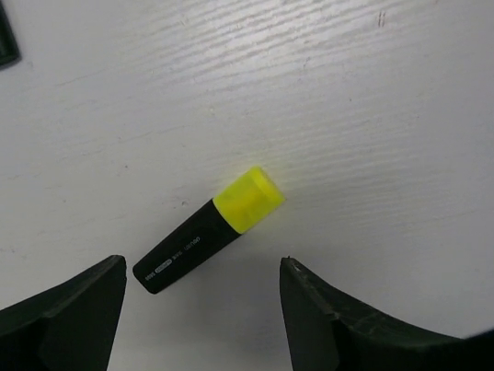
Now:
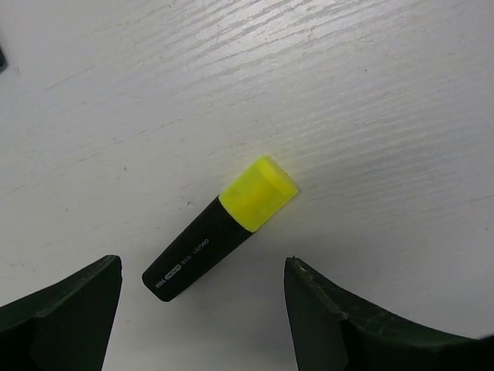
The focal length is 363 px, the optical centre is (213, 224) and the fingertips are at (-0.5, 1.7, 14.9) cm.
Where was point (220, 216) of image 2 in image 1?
[213, 217]
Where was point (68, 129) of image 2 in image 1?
[75, 124]
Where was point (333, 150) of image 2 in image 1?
[317, 166]
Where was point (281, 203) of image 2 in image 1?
[269, 210]
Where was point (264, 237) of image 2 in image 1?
[250, 238]
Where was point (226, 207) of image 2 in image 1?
[219, 209]
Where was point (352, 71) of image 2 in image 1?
[339, 99]
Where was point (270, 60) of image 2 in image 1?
[269, 82]
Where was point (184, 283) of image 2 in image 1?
[173, 277]
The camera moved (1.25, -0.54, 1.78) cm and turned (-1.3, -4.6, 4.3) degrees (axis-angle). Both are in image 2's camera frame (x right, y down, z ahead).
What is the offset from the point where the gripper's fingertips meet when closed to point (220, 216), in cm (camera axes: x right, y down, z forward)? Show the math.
Same point in image 1: (213, 217)
Lens distortion: small
With the camera's turn undone = (213, 217) rotated by (1.3, 4.6, -4.3) degrees = (241, 208)
Shift in x = 241 - 220 = 21 px
Pixels from centre = 241 - 213 = 28 px
Depth = (focal length × move right - pixels from centre × move ahead) / shift = (363 × 1.25 - 28 × 1.78) / 21 = (453.75 - 49.84) / 21 = 403.91 / 21 = 19.2 cm
Right of the camera = (x - centre x) × depth / focal length = (220 - 213) × 19.2 / 363 = 0.4 cm
Down from the camera = (y - centre y) × depth / focal length = (216 - 224) × 19.2 / 363 = -0.4 cm
From the fingertips = (right, down, depth) - fingertips = (0.4, -0.4, 19.2) - (-0.5, 1.7, 14.9) = (0.9, -2.1, 4.3) cm
Would closing now pinch that exact spot? no
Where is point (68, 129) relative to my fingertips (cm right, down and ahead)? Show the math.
Same point in image 1: (75, 124)
Lens distortion: small
With the camera's turn undone = (75, 124) rotated by (1.3, 4.6, -4.3) degrees = (100, 127)
Shift in x = 100 - 68 = 32 px
Pixels from centre = 100 - 213 = -113 px
Depth = (focal length × move right - pixels from centre × move ahead) / shift = (363 × 1.25 - (-113) × 1.78) / 32 = (453.75 - (-201.14)) / 32 = 654.89 / 32 = 20.5 cm
Right of the camera = (x - centre x) × depth / focal length = (68 - 213) × 20.5 / 363 = -8.2 cm
Down from the camera = (y - centre y) × depth / focal length = (129 - 224) × 20.5 / 363 = -5.4 cm
From the fingertips = (right, down, depth) - fingertips = (-8.2, -5.4, 20.5) - (-0.5, 1.7, 14.9) = (-7.7, -7.1, 5.6) cm
Would closing now pinch that exact spot? no
